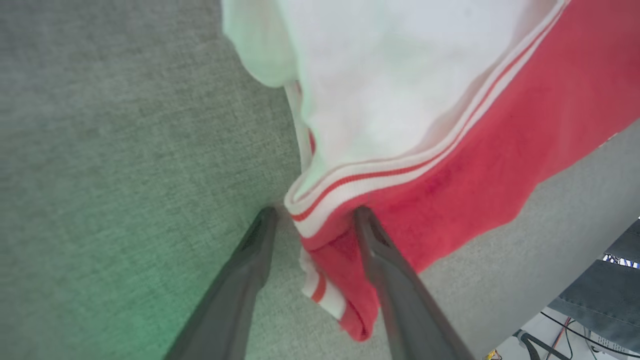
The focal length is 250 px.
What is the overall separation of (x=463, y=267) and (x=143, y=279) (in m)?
0.15

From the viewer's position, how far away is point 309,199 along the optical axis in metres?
0.09

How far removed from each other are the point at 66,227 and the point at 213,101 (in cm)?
5.9

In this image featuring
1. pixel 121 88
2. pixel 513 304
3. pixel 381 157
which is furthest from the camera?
pixel 513 304

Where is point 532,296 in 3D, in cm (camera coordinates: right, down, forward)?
(15.9, 9.3, 17.3)

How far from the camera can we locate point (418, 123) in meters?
0.10

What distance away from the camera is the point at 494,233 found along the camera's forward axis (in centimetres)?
13.1

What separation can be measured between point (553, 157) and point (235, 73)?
168 mm

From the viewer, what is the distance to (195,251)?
8.2cm

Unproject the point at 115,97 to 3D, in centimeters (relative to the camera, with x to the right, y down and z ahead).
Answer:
(-5.9, -2.2, 6.9)

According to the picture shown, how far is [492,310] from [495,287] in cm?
2.2

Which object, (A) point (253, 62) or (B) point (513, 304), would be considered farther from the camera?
(B) point (513, 304)

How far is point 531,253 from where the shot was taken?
15.2 centimetres

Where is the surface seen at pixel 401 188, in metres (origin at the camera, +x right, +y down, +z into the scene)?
(0.035, 0.007, 0.104)

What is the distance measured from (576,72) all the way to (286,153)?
16.2cm

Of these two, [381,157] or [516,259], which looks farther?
[516,259]

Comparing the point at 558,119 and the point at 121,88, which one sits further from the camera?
the point at 558,119

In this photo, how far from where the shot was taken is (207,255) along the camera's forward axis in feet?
0.28

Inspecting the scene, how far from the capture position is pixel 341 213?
0.311 ft

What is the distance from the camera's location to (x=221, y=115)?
0.08m

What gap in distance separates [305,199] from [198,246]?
40mm

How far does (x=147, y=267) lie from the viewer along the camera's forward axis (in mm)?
79

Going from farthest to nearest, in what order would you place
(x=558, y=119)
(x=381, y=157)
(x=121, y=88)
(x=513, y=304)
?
(x=513, y=304) > (x=558, y=119) > (x=381, y=157) > (x=121, y=88)
